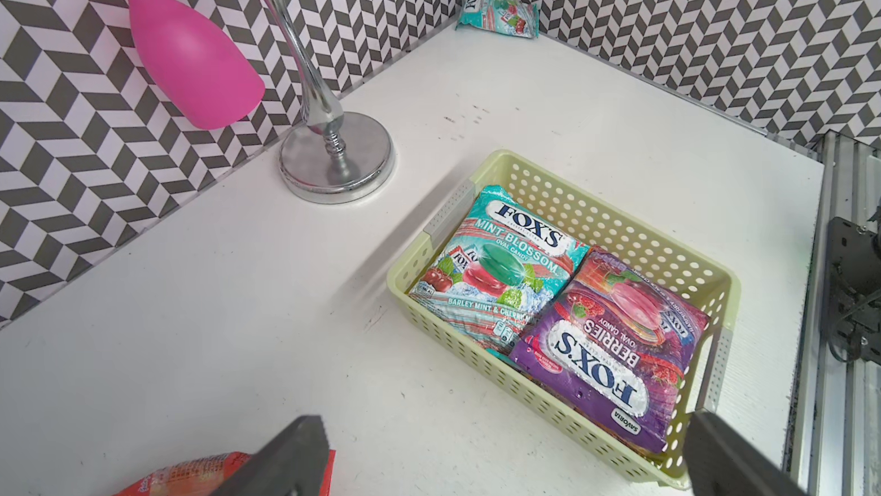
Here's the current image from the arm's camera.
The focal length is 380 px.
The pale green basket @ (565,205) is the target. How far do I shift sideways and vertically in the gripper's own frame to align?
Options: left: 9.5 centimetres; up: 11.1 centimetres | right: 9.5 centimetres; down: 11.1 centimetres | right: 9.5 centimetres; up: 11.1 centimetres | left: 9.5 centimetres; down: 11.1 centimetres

right: 9.5 centimetres; down: 11.1 centimetres

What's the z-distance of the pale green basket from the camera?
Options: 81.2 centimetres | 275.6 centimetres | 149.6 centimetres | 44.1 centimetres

44.1 centimetres

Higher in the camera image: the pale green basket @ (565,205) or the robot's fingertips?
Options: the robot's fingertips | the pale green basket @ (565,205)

the pale green basket @ (565,205)

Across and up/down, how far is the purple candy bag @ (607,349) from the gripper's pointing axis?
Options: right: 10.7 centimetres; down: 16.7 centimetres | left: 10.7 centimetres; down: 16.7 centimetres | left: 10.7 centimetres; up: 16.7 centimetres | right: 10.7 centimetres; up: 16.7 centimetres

right: 10.7 centimetres; down: 16.7 centimetres

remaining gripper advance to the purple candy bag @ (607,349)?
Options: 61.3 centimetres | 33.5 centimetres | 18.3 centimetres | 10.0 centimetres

18.3 centimetres

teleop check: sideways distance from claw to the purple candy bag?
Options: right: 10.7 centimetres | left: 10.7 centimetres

right: 10.7 centimetres

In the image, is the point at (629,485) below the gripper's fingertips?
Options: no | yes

yes

